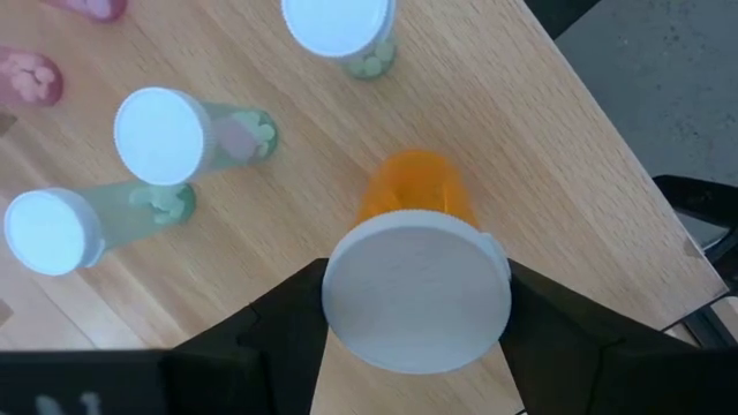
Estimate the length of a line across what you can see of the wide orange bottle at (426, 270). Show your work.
Real size ≈ 4.2 cm
Edge pixels: (351, 231), (509, 314)
Apparent size = √((509 − 351)² + (314 − 231)²) = 178 px
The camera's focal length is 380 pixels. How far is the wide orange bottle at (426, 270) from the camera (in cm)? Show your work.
Depth = focal length × real size / apparent size = 380 × 4.2 / 178 = 9.0 cm
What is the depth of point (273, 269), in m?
0.173
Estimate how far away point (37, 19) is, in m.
0.158
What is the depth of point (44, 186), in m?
0.175
